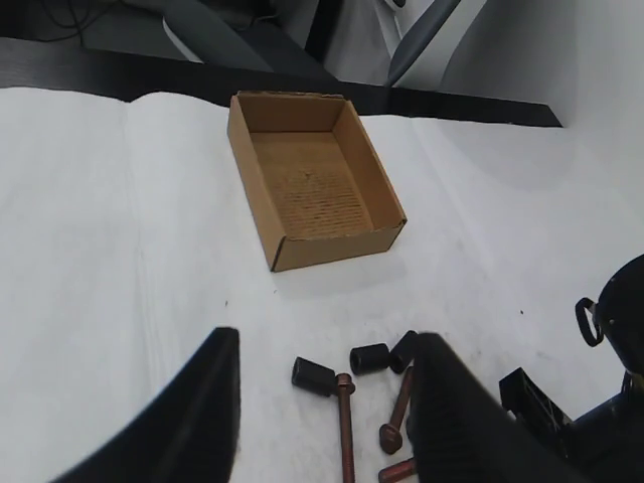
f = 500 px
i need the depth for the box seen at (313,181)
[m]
0.459 m
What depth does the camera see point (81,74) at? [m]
0.451 m
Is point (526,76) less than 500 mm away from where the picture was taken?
No
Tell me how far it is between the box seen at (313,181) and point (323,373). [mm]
190 mm
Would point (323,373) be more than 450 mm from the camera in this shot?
No
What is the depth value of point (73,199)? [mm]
365 mm
